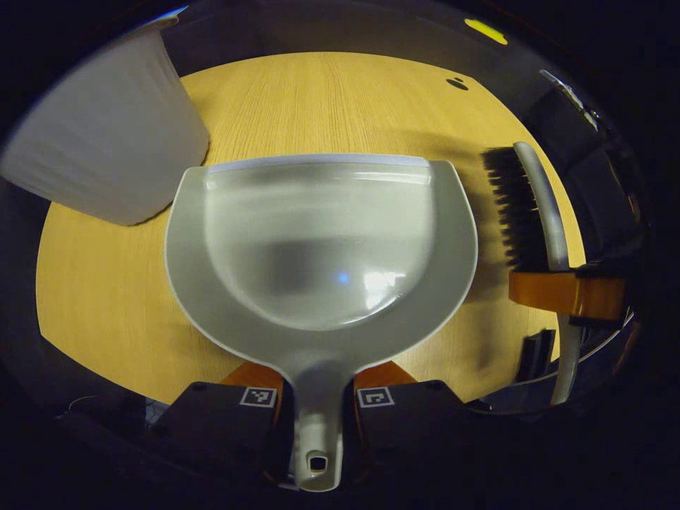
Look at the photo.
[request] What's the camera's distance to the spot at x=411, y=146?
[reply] Approx. 0.192 metres
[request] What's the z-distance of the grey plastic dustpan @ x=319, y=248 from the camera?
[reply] Approx. 0.150 metres
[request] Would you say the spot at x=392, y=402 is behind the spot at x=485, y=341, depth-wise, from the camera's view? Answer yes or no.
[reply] No
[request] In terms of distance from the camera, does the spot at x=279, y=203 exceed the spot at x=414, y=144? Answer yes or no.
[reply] No
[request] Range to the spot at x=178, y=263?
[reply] Approx. 0.116 metres
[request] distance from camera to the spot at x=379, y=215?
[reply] Approx. 0.155 metres
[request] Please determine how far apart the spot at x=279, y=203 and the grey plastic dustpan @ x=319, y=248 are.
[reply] Approx. 0.046 metres
